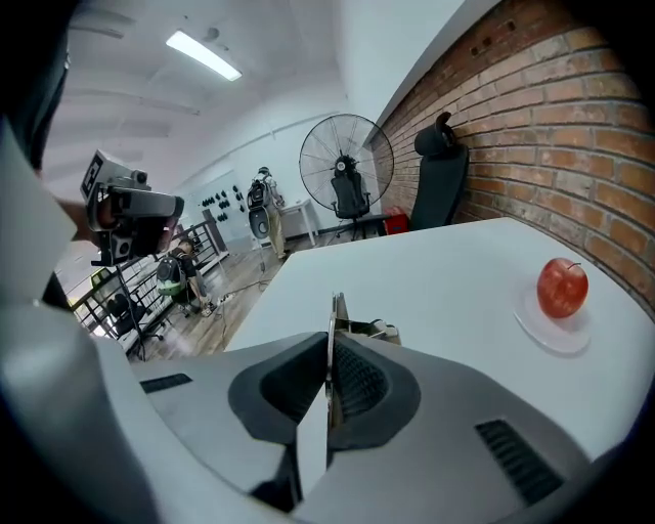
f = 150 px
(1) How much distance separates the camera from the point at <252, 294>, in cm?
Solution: 176.1 cm
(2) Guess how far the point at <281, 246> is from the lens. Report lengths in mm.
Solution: 2398 mm
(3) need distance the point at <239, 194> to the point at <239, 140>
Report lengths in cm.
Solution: 109.6 cm
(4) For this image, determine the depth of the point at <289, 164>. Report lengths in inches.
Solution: 97.3 in
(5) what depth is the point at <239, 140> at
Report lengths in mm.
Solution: 2275 mm
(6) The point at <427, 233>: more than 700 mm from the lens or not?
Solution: nope
